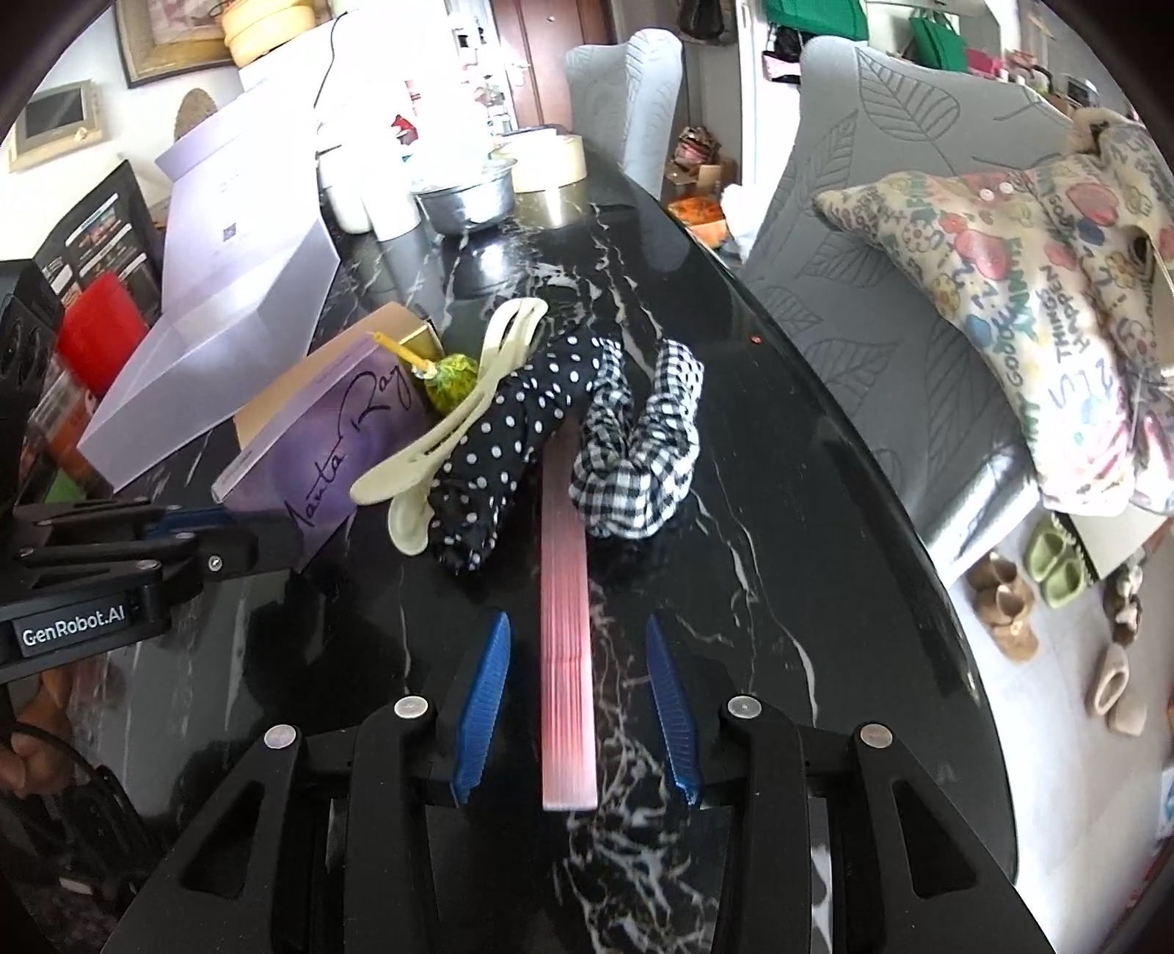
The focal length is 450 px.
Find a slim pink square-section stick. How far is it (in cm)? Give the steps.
Pixel: (569, 697)
Endpoints: (540, 615), (589, 614)
Span in pixels = √((589 − 540)² + (615 − 614)²) = 49 px
True span ≈ 1.4 cm
Distance = focal length × true span / span in pixels = 450 × 1.4 / 49 = 12.9 cm
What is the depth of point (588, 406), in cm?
15.6
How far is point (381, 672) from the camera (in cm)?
13.2
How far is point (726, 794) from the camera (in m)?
0.063
